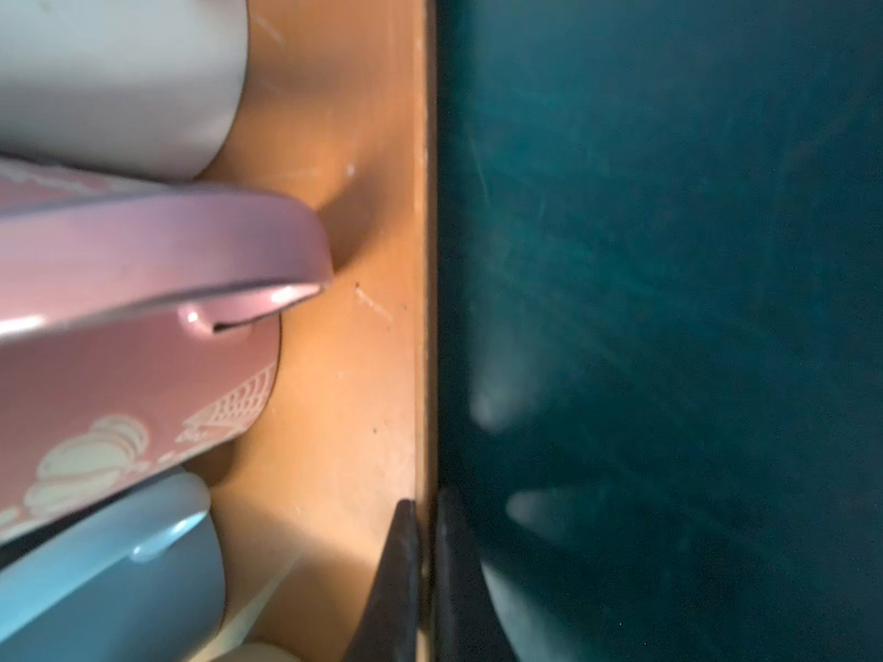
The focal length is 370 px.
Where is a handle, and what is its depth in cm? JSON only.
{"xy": [131, 529], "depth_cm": 10.5}
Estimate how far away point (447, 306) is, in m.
0.089
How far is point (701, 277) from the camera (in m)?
0.066
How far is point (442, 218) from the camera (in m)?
0.087
